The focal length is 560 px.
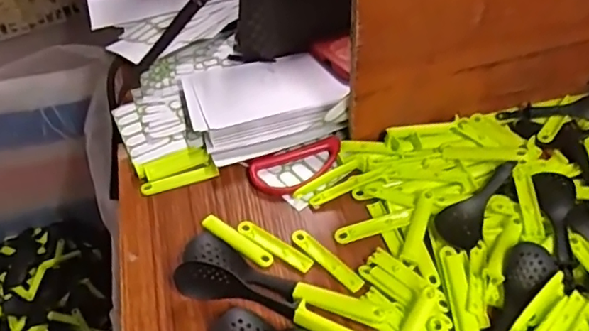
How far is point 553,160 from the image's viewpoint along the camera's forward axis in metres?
0.547

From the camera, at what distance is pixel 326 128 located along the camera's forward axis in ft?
1.862

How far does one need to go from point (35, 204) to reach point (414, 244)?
0.949 m

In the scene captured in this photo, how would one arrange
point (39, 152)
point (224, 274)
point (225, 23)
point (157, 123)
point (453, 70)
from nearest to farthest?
point (224, 274), point (453, 70), point (157, 123), point (225, 23), point (39, 152)

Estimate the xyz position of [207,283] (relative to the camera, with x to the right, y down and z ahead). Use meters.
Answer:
(-0.072, 0.097, 0.463)

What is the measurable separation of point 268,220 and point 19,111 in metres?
0.708

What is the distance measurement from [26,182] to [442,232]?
93.3 centimetres

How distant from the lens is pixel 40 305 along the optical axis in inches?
43.90

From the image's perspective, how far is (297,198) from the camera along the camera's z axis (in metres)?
0.531

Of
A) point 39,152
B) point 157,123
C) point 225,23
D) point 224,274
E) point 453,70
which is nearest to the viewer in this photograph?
point 224,274

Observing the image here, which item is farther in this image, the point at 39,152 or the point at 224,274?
the point at 39,152

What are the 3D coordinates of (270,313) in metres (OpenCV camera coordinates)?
(-0.019, 0.120, 0.454)

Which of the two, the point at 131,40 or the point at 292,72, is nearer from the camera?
the point at 292,72

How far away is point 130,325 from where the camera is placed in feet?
1.506

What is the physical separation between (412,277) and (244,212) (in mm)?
166

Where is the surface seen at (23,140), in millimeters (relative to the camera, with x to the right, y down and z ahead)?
(-514, -48, 1068)

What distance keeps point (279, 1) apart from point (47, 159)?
2.299 ft

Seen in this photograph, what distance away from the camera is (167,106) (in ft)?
2.011

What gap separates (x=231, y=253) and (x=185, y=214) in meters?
0.060

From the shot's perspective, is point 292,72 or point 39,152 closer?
point 292,72

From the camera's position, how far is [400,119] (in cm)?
56.9

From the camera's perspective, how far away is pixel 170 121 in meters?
0.601

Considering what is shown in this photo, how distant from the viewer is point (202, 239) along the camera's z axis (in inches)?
19.31
